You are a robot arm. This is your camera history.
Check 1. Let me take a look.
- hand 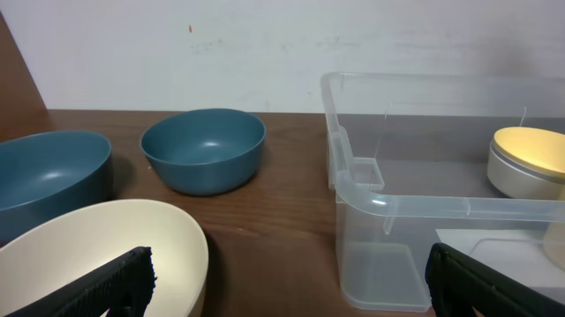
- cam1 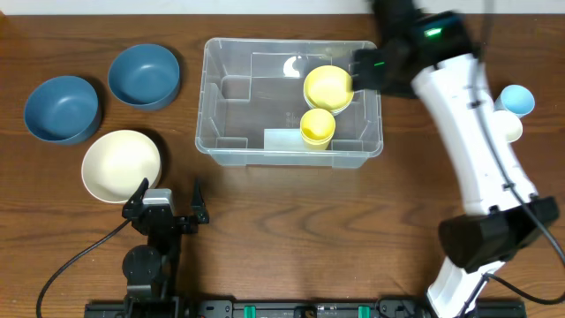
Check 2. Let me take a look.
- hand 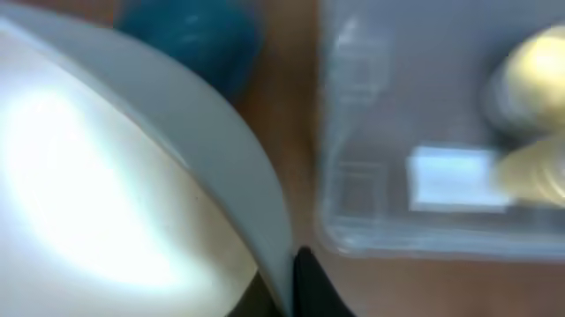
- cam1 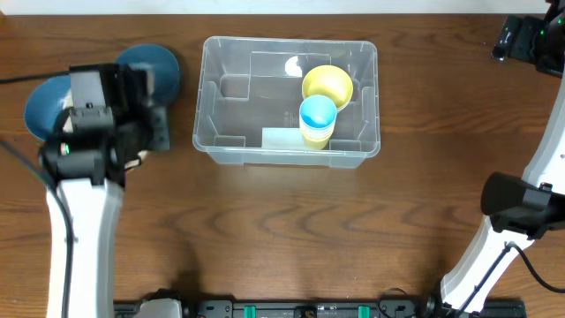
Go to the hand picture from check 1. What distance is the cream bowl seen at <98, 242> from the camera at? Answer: Roughly 267 millimeters from the viewpoint.
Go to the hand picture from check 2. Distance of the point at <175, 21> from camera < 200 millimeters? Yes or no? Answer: No
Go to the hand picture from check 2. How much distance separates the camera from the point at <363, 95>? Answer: It's 399 millimeters away.
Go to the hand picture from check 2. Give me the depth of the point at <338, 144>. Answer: Roughly 384 millimeters.
